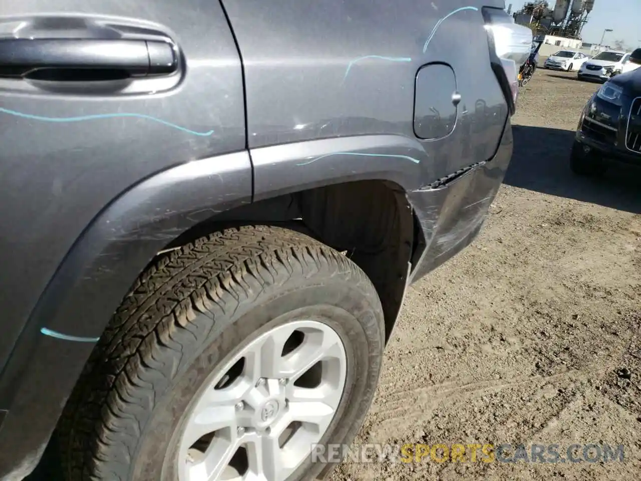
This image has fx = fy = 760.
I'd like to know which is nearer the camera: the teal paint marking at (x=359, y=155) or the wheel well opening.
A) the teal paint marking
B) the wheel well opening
A)

